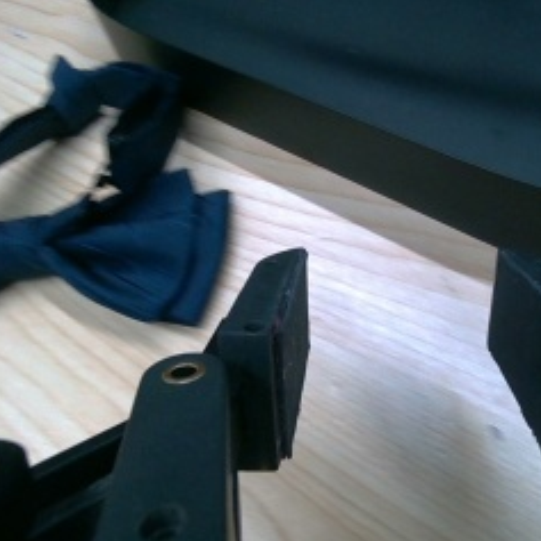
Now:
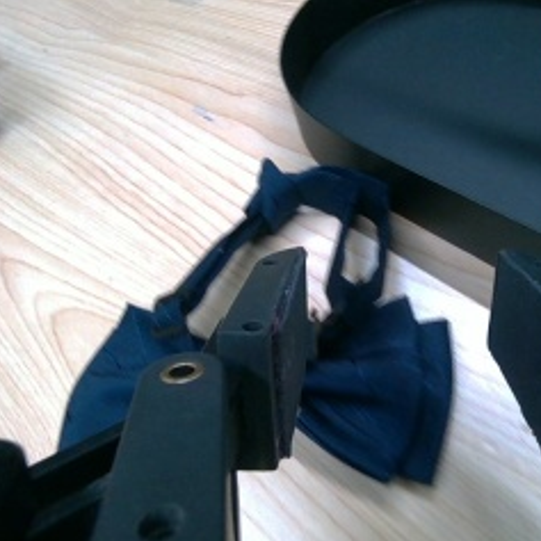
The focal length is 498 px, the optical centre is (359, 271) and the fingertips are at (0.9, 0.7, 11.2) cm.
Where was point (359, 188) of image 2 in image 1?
[154, 82]
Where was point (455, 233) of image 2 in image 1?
[253, 124]
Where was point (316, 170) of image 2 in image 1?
[110, 66]
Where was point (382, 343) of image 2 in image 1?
[158, 210]
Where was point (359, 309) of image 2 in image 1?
[140, 183]
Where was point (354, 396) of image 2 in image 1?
[128, 254]
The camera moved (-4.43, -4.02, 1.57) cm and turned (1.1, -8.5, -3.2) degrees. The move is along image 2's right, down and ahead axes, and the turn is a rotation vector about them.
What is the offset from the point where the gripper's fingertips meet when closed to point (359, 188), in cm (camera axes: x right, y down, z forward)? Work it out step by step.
Match in image 1: (154, 82)
Lens distortion: small
Without the rotation = (154, 82) rotated by (-1.1, 8.5, 3.2) degrees = (247, 93)
Shift in x = 247 - 359 = -112 px
Pixels from centre = 247 - 359 = -112 px
Depth = (focal length × move right - pixels from centre × move ahead) / shift = (498 × (-4.43) - (-112) × 1.57) / (-112) = (-2206.14 - (-175.84)) / (-112) = -2030.3 / (-112) = 18.1 cm
Right of the camera = (x - centre x) × depth / focal length = (359 - 359) × 18.1 / 498 = 0.0 cm
Down from the camera = (y - centre y) × depth / focal length = (188 - 271) × 18.1 / 498 = -3.0 cm
Offset = (right, down, depth) - fingertips = (0.0, -3.0, 18.1) - (0.9, 0.7, 11.2) = (-0.9, -3.7, 6.9) cm
Would the fingertips close on that exact spot? no
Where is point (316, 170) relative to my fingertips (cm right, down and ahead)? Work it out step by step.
Match in image 1: (110, 66)
Lens distortion: small
Without the rotation = (110, 66) rotated by (-1.1, 8.5, 3.2) degrees = (209, 78)
Shift in x = 209 - 316 = -107 px
Pixels from centre = 209 - 359 = -150 px
Depth = (focal length × move right - pixels from centre × move ahead) / shift = (498 × (-4.43) - (-150) × 1.57) / (-107) = (-2206.14 - (-235.5)) / (-107) = -1970.64 / (-107) = 18.4 cm
Right of the camera = (x - centre x) × depth / focal length = (316 - 359) × 18.4 / 498 = -1.6 cm
Down from the camera = (y - centre y) × depth / focal length = (170 - 271) × 18.4 / 498 = -3.7 cm
Offset = (right, down, depth) - fingertips = (-1.6, -3.7, 18.4) - (0.9, 0.7, 11.2) = (-2.5, -4.4, 7.2) cm
Would the fingertips close on that exact spot? no
